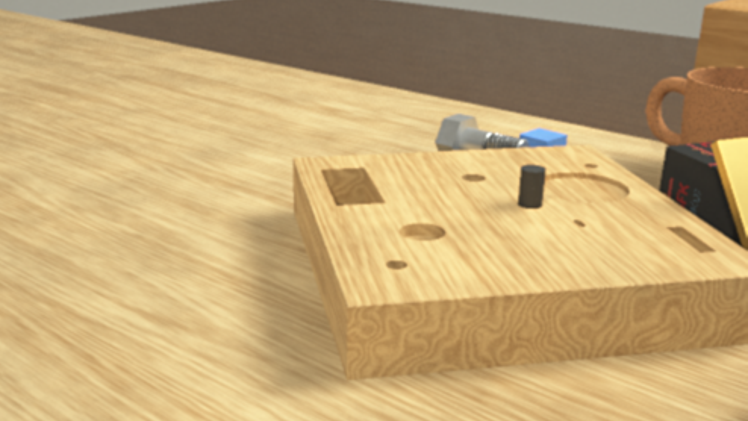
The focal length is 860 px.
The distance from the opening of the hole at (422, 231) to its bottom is 0.6cm.
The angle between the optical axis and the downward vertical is 69 deg.
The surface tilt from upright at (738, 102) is 1 deg.
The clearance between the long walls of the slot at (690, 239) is 0.8cm.
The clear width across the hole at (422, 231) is 2.2cm.
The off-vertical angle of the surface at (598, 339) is 0 deg.
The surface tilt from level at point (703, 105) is 88 deg.
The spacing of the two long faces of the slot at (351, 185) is 2.5cm.
